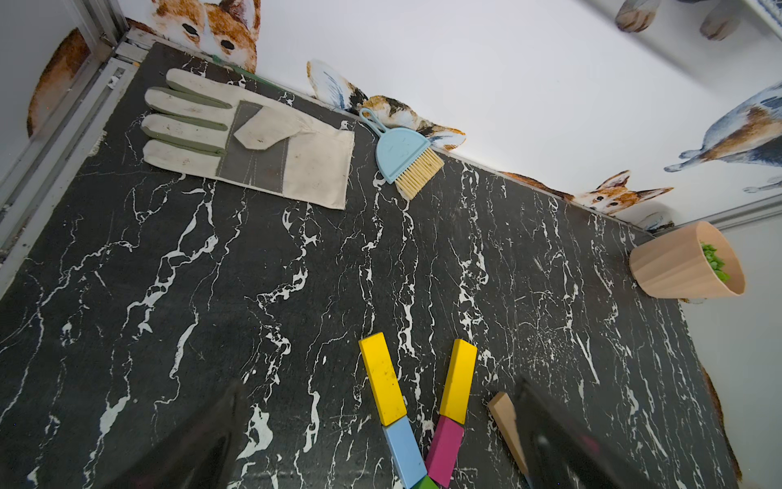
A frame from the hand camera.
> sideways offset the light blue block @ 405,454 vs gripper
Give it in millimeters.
For the light blue block @ 405,454: 26mm to the right.
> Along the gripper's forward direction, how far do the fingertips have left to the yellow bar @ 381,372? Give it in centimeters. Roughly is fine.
16cm.
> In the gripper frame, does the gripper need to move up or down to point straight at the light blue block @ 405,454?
To aim directly at the light blue block @ 405,454, the end effector must shift, in its own frame, down.
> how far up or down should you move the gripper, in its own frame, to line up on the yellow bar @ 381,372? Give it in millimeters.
In the gripper frame, the vertical correction needed to align with the yellow bar @ 381,372 is 186mm down.
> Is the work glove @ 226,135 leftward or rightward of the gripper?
The work glove @ 226,135? left.
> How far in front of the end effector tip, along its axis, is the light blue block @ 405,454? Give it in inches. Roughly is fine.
Still 4in.
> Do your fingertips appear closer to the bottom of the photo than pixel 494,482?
No.
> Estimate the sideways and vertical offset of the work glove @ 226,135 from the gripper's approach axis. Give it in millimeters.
In the gripper frame, pointing the fingers straight at the work glove @ 226,135 calls for a shift of 198mm to the left and 41mm up.
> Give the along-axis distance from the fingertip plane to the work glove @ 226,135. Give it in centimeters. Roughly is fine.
Around 30cm forward.
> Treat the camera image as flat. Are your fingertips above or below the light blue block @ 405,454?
The fingertips appear above the light blue block @ 405,454 in the camera image.
